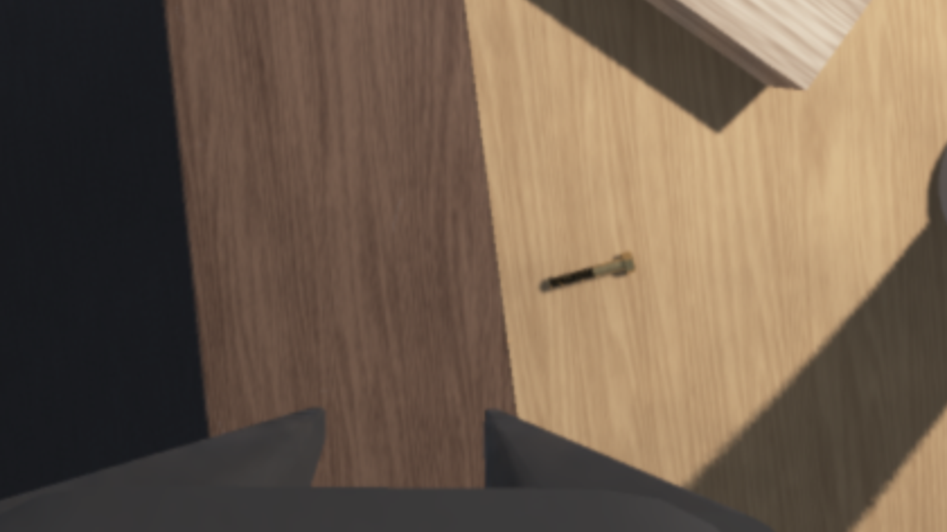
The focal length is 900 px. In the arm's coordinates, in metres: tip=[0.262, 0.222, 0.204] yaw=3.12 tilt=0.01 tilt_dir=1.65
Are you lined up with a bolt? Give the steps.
Bolt: pixel (596, 271)
Going straight down, the gripper lands at: (450, 179)
Error right in the image ≈ 0.070 m
Error up in the image ≈ -0.042 m
Image right, in the arm's axes = (cos(yaw), sin(yaw)) = (cos(3.12), sin(3.12)) = (-1.000, 0.022)
Image up, in the arm's axes = (-sin(yaw), cos(yaw)) = (-0.022, -1.000)
Move = error right * image right + error up * image up = 0.070 * (-1.000, 0.022) + (-0.042) * (-0.022, -1.000) = (-0.069, 0.044) m
New position = tip + move = (0.262, 0.222) + (-0.069, 0.044) = (0.193, 0.266) m
Length of the move = sqrt((-0.069)^2 + 0.044^2) = 0.082 m
Lined up (within 0.02 m)? 0.082 >= 0.02, so no
